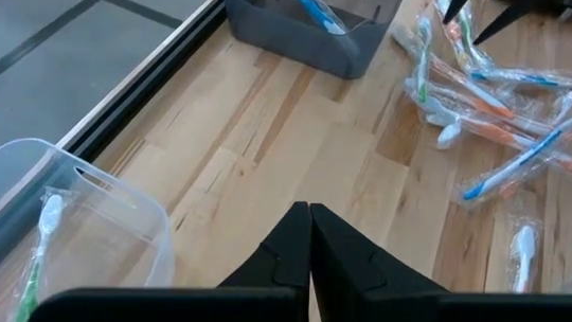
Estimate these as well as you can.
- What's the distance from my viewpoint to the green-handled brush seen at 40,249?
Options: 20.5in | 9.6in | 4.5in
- 9.6in
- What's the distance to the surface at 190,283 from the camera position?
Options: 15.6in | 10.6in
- 10.6in
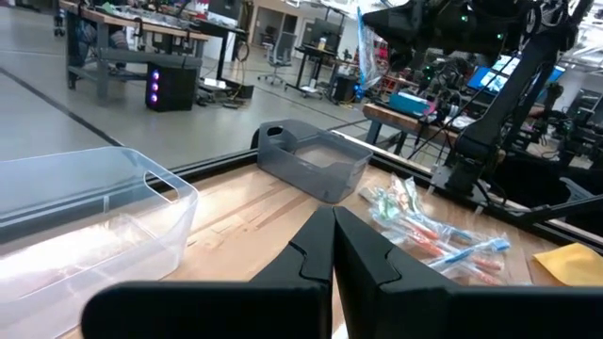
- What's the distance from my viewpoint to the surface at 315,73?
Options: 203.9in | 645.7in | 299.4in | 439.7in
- 203.9in
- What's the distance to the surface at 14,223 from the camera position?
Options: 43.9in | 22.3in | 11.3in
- 11.3in
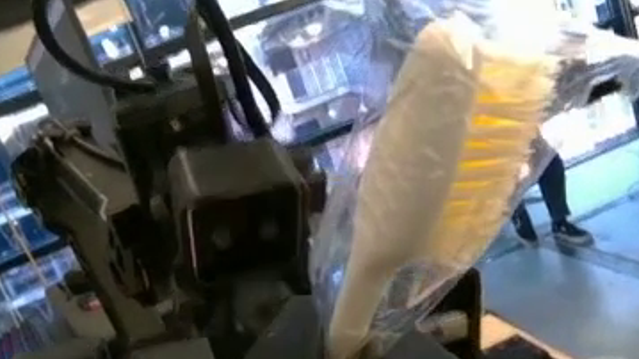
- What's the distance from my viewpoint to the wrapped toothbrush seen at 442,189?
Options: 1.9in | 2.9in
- 2.9in
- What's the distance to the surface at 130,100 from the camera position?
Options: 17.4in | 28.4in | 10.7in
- 10.7in
